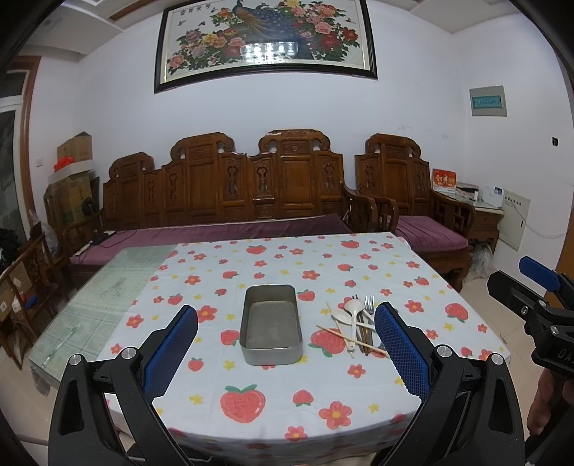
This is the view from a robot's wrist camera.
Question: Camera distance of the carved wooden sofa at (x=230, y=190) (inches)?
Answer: 60.8 in

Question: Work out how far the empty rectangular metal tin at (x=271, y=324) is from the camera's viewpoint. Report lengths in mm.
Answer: 498 mm

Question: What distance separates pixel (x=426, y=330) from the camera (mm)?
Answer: 430 mm

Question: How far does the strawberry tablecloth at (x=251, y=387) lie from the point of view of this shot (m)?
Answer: 0.342 m

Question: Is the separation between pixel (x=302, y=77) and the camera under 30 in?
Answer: no

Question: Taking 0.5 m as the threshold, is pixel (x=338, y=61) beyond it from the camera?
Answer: yes

